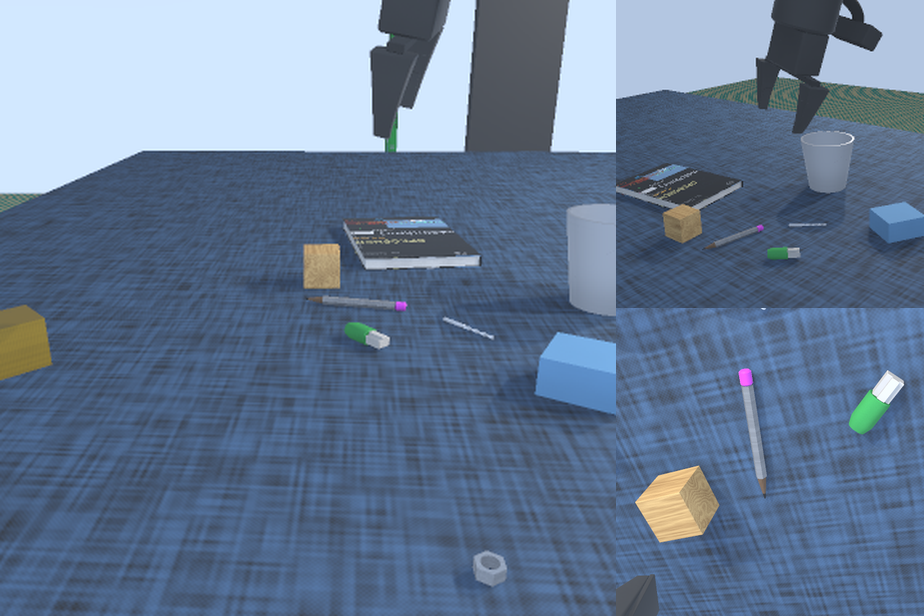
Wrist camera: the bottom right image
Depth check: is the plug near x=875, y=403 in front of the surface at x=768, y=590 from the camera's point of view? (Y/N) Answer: Y
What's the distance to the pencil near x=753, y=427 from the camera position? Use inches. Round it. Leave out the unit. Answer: 11
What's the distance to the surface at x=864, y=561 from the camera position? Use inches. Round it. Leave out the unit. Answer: 13
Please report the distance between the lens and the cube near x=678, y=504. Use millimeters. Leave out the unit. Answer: 293
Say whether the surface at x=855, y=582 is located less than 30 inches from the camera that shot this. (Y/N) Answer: Y
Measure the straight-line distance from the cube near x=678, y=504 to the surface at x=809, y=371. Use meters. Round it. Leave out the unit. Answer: 0.12
